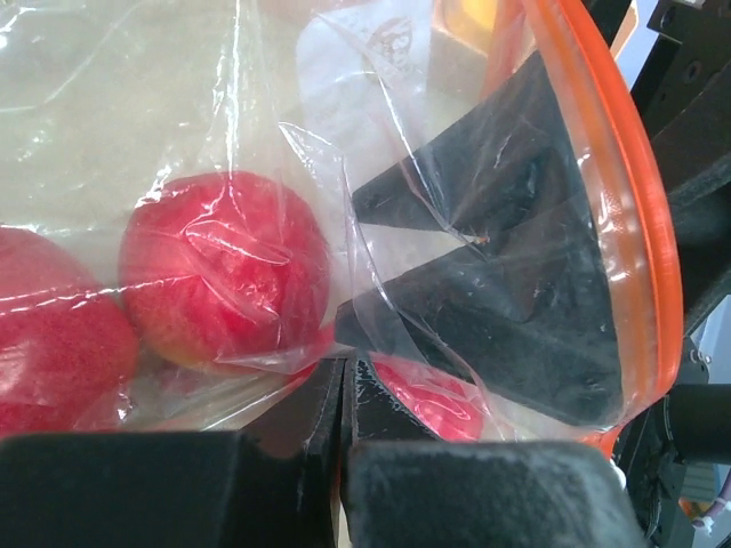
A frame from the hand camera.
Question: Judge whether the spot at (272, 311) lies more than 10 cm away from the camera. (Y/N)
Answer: Y.

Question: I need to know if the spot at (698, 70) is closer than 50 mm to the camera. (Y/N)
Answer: N.

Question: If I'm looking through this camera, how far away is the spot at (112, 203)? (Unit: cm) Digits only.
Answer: 19.0

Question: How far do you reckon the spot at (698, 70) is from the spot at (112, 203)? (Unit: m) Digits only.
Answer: 0.213

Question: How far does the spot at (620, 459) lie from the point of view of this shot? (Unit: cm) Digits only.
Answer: 34.4

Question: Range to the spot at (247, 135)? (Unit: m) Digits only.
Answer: 0.221

